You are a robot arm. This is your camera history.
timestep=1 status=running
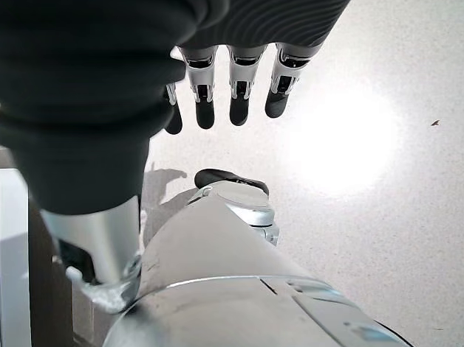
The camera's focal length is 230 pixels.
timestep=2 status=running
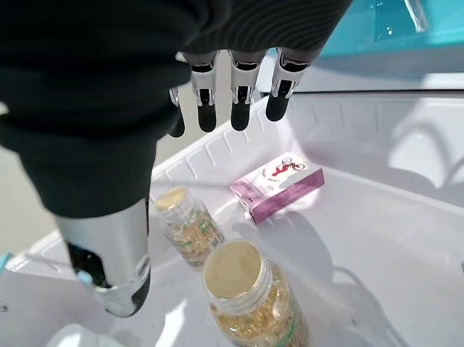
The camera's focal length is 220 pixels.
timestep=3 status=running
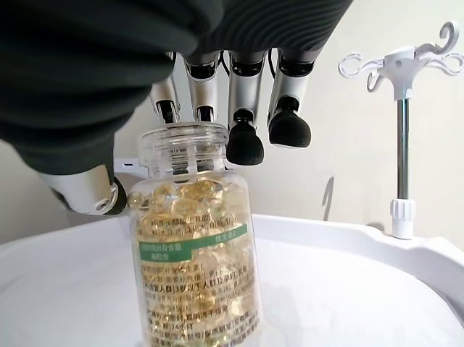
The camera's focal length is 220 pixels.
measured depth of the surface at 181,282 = 8.1 centimetres
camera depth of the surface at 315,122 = 60.7 centimetres
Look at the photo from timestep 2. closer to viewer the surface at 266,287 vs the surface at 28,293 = The surface at 266,287
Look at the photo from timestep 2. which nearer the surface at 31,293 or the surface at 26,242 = The surface at 31,293
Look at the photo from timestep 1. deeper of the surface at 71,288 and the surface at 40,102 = The surface at 71,288
